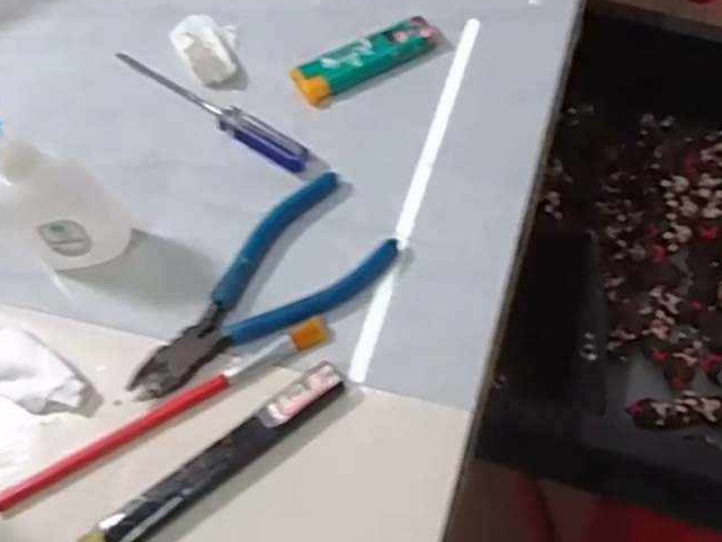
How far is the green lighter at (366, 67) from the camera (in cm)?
43.4
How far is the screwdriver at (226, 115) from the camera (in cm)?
41.9
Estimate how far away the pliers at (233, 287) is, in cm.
36.8
